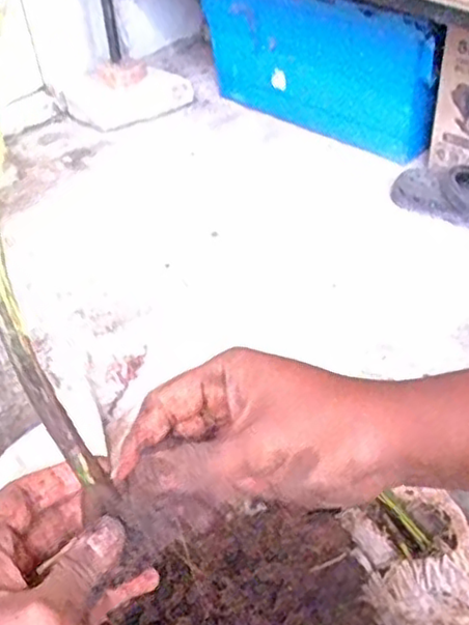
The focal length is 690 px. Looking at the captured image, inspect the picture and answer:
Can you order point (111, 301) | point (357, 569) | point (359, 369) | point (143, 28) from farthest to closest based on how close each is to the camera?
point (143, 28) → point (111, 301) → point (359, 369) → point (357, 569)

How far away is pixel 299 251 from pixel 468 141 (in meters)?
0.349

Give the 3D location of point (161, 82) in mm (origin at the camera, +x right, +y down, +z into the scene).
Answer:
(-158, -501, 1532)

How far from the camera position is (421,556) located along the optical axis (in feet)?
2.499

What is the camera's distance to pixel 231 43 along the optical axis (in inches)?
58.37

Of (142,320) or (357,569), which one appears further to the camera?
(142,320)

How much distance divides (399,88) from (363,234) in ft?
0.972

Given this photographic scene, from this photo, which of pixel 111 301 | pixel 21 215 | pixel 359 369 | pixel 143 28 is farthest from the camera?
pixel 143 28

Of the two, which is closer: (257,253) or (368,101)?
(257,253)

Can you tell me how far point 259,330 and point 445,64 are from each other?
55.5 cm

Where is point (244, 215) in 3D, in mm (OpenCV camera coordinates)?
(19, -181, 1298)

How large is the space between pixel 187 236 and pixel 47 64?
594 mm

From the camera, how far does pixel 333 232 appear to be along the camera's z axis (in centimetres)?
123.6

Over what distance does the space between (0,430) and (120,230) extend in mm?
457

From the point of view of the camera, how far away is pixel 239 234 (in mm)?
1254

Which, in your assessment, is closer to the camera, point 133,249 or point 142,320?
point 142,320

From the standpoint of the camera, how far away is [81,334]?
107.4 centimetres

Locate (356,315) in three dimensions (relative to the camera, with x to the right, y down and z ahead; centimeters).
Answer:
(19.6, 0.5, 111.0)

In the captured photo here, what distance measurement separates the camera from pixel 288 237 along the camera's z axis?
1.239 m

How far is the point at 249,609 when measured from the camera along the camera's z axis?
0.727 meters

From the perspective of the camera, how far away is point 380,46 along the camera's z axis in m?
1.251

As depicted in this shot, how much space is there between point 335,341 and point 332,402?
74.0 cm

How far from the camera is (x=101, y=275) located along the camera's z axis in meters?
1.194
